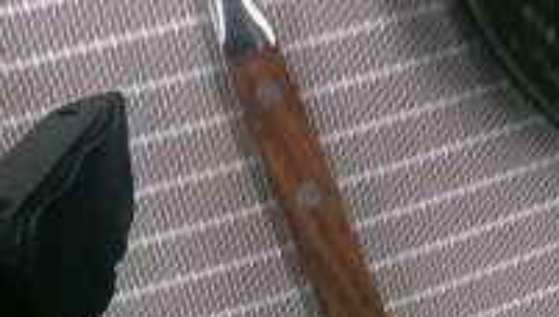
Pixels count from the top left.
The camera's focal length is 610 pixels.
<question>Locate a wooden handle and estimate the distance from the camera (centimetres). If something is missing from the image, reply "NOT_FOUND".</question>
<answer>312,204, 15.8 cm</answer>
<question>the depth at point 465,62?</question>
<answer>~16.1 cm</answer>
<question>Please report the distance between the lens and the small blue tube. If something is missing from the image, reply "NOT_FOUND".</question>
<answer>NOT_FOUND</answer>
